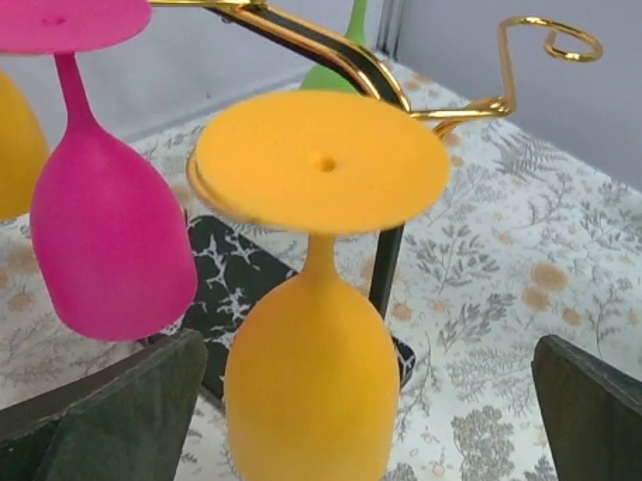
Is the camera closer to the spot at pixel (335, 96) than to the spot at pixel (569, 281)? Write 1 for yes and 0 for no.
1
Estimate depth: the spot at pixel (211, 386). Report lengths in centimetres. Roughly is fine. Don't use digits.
Forty-two centimetres.
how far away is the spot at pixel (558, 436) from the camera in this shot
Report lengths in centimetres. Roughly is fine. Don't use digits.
Twelve centimetres.
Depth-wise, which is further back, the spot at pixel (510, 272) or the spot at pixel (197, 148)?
The spot at pixel (510, 272).
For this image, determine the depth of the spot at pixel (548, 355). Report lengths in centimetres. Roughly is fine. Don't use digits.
Thirteen centimetres.
